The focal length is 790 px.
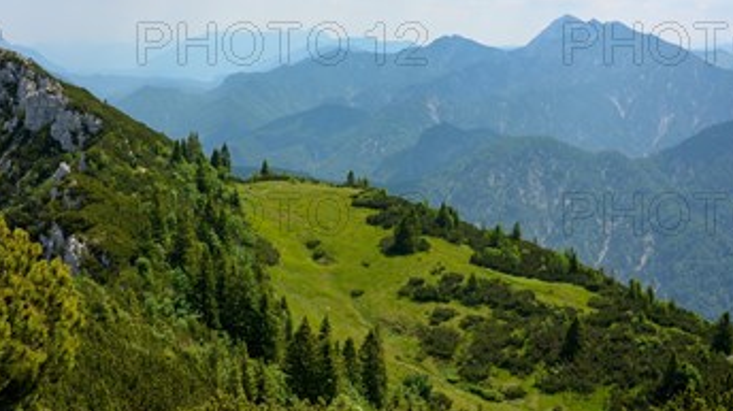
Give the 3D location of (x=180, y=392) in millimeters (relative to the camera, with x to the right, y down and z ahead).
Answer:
(-12046, 12095, 50686)

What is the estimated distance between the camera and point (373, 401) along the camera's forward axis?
7598cm

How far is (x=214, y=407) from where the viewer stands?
4039 cm

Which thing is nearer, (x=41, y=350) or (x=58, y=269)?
(x=41, y=350)

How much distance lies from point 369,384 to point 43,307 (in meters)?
58.7

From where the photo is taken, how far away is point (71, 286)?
22.3 meters

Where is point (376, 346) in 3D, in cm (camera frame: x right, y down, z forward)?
(89, 1372, 7718)

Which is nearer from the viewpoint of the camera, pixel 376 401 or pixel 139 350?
pixel 139 350

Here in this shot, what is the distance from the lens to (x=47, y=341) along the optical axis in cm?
1924

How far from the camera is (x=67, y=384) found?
4195cm

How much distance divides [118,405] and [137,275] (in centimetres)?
3105

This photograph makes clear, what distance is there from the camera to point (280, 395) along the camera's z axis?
66.4 metres

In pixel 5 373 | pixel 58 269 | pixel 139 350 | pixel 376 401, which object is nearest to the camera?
pixel 5 373

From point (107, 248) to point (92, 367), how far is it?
31357 mm

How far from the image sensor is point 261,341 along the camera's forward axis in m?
79.6

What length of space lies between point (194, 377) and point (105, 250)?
24.1 m

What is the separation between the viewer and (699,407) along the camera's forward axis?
30.6 meters

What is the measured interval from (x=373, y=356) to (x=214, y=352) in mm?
16623

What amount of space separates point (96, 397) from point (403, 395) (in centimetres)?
4061

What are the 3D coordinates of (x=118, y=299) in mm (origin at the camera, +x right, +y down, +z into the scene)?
(-21036, 7943, 66382)

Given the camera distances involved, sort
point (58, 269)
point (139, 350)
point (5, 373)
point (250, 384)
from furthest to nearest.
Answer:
point (250, 384) > point (139, 350) > point (58, 269) > point (5, 373)

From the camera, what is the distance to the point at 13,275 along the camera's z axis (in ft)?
65.4
